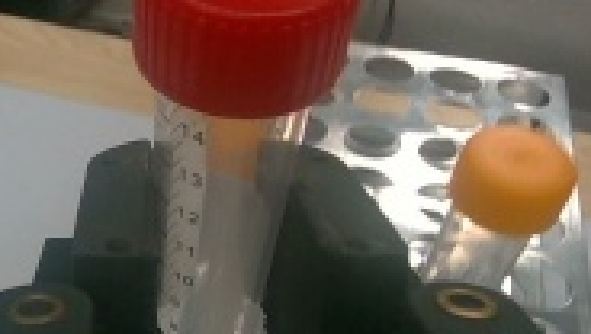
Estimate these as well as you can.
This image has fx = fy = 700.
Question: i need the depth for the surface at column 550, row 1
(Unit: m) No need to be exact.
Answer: 2.16 meters

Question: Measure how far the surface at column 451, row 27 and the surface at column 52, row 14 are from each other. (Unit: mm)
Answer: 1038 millimeters

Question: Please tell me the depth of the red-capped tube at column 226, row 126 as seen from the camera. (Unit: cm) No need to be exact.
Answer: 7 centimeters

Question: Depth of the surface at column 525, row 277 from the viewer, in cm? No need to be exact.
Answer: 20 centimeters

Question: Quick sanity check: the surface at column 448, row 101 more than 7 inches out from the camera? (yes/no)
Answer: yes

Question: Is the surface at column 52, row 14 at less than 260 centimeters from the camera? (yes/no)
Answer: yes

